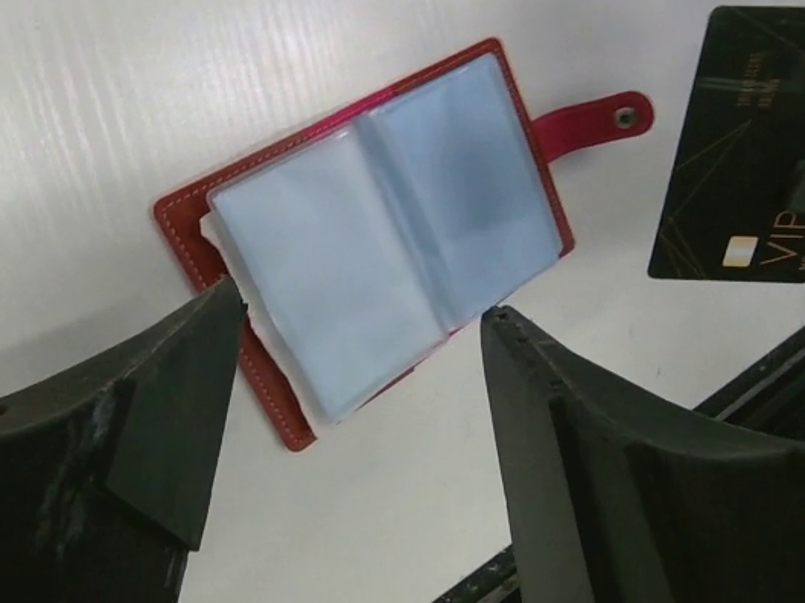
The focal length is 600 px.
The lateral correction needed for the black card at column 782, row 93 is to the right.
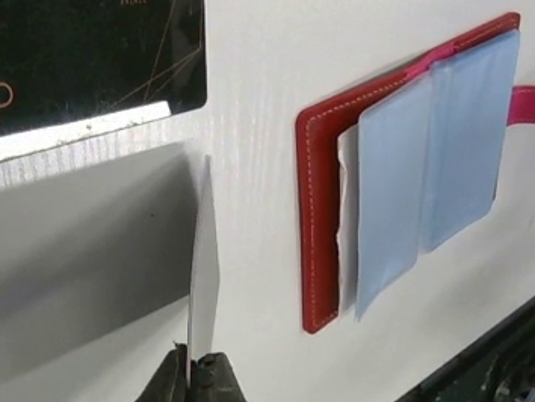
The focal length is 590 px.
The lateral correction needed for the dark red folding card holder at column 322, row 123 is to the right.
